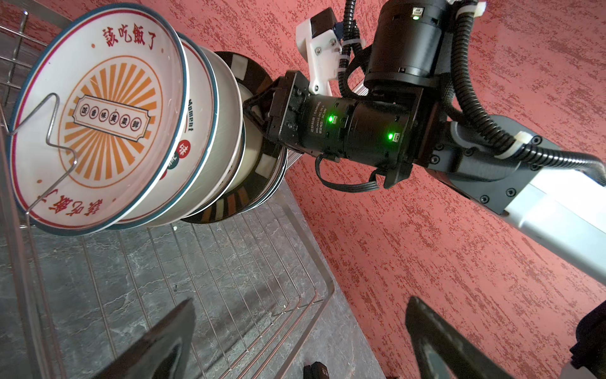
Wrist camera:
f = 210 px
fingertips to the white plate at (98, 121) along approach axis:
15cm
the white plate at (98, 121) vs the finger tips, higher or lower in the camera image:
higher
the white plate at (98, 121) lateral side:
left
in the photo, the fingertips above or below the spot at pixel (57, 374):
above
